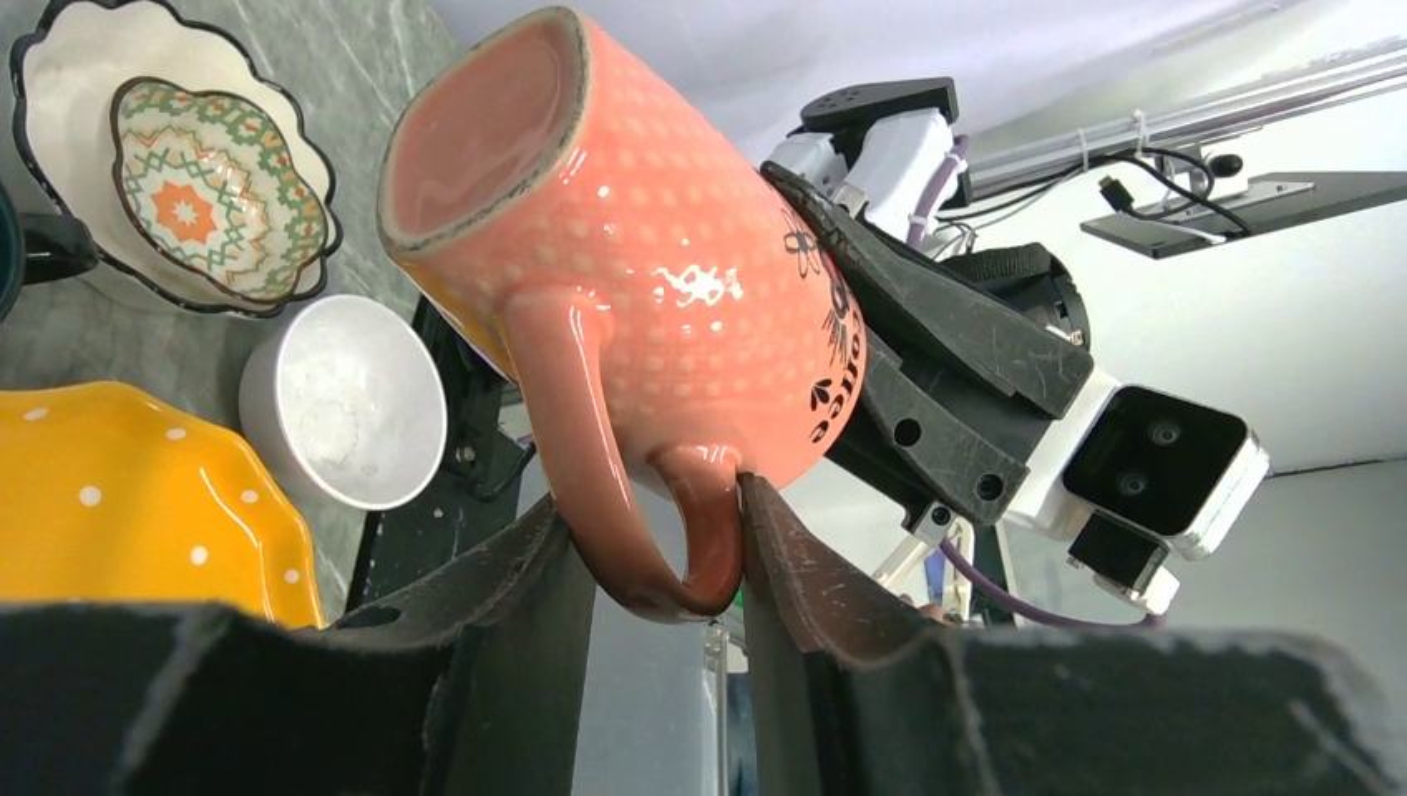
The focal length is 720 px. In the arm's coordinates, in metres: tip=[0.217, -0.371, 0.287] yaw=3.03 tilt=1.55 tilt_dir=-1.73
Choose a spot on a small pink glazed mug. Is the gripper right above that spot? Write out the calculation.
Small pink glazed mug: pixel (603, 247)
Spot straight below the gripper: (672, 486)
Gap right in the picture ≈ -0.058 m
Gap up in the picture ≈ 0.006 m
Picture right, in the arm's axes = (cos(yaw), sin(yaw)) = (cos(3.03), sin(3.03)) = (-0.994, 0.111)
Picture up, in the arm's axes = (-sin(yaw), cos(yaw)) = (-0.111, -0.994)
Move = gap right × picture right + gap up × picture up = -0.058 × (-0.994, 0.111) + 0.006 × (-0.111, -0.994) = (0.057, -0.012) m
New position = tip + move = (0.217, -0.371) + (0.057, -0.012) = (0.274, -0.383) m
Distance to move = √(0.057² + (-0.012)²) = 0.058 m
Lined up (within 0.02 m)? 0.058 ≥ 0.02, so no
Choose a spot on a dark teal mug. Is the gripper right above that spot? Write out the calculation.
Dark teal mug: pixel (45, 241)
Spot straight below the gripper: (672, 486)
Gap right in the picture ≈ -0.066 m
Gap up in the picture ≈ 0.100 m
Picture right, in the arm's axes = (cos(yaw), sin(yaw)) = (cos(3.03), sin(3.03)) = (-0.994, 0.111)
Picture up, in the arm's axes = (-sin(yaw), cos(yaw)) = (-0.111, -0.994)
Move = gap right × picture right + gap up × picture up = -0.066 × (-0.994, 0.111) + 0.100 × (-0.111, -0.994) = (0.055, -0.107) m
New position = tip + move = (0.217, -0.371) + (0.055, -0.107) = (0.272, -0.478) m
Distance to move = √(0.055² + (-0.107)²) = 0.120 m
Lined up (within 0.02 m)? 0.120 ≥ 0.02, so no
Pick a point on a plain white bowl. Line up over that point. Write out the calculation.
Plain white bowl: pixel (344, 423)
Spot straight below the gripper: (672, 486)
Gap right in the picture ≈ 0.099 m, after correcting for the viewing angle (in raw pixels, the point is left of the landing spot)
Gap up in the picture ≈ 0.150 m
Picture right, in the arm's axes = (cos(yaw), sin(yaw)) = (cos(3.03), sin(3.03)) = (-0.994, 0.111)
Picture up, in the arm's axes = (-sin(yaw), cos(yaw)) = (-0.111, -0.994)
Move = gap right × picture right + gap up × picture up = 0.099 × (-0.994, 0.111) + 0.150 × (-0.111, -0.994) = (-0.115, -0.138) m
New position = tip + move = (0.217, -0.371) + (-0.115, -0.138) = (0.102, -0.509) m
Distance to move = √((-0.115)² + (-0.138)²) = 0.180 m
Lined up already (within 0.02 m)? 0.180 ≥ 0.02, so no
